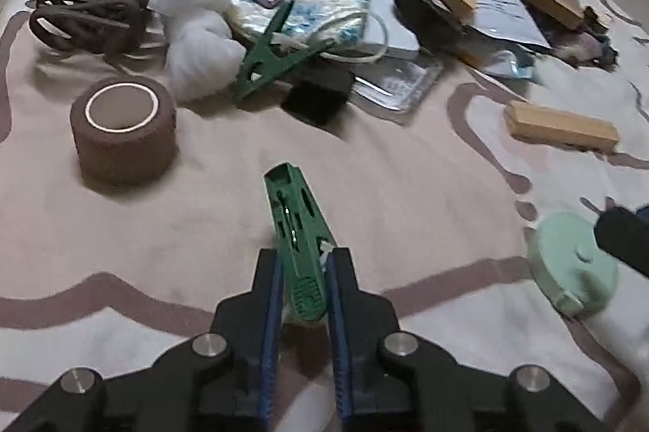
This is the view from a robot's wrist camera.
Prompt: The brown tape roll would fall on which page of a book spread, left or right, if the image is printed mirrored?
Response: right

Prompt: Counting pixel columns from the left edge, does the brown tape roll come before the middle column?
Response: yes

